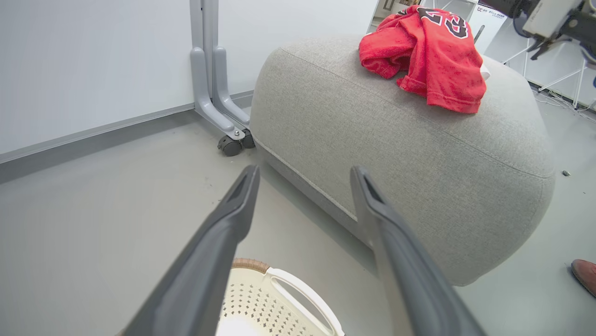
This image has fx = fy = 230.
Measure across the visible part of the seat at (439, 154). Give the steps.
Actual span ≈ 51.2 cm
Edges: (263, 65), (546, 209)
Apparent span = √((546 - 263)² + (209 - 65)²) = 318 px
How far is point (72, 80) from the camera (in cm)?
43.4
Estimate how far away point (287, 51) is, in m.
0.447
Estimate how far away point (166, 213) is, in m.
0.479
